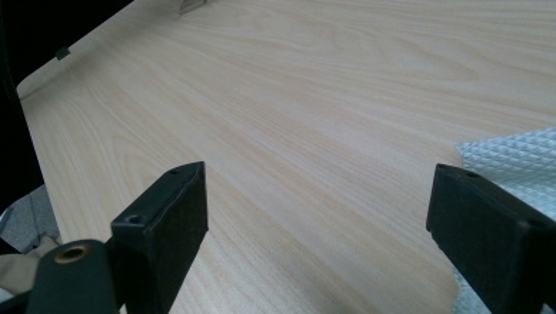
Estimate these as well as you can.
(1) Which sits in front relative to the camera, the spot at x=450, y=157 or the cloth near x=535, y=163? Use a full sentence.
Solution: Between the cloth near x=535, y=163 and the spot at x=450, y=157, the nearer to the camera turns out to be the cloth near x=535, y=163.
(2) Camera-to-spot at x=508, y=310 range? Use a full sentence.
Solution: The distance from the camera to the spot at x=508, y=310 is 6.4 cm.
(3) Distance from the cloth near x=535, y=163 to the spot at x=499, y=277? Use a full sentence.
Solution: From the spot at x=499, y=277 to the cloth near x=535, y=163 it is 6.5 cm.
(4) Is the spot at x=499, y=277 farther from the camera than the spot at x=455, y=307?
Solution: No
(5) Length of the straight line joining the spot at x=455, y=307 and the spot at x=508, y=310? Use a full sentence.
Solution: The straight-line distance between the spot at x=455, y=307 and the spot at x=508, y=310 is 4.4 cm.
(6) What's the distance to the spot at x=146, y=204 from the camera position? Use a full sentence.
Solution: The estimated depth of the spot at x=146, y=204 from the camera is 7.1 cm.
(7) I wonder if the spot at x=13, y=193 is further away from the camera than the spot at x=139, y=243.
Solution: Yes
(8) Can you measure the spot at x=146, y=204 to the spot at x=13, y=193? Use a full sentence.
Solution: Going straight from the spot at x=146, y=204 to the spot at x=13, y=193 covers 148.5 cm.
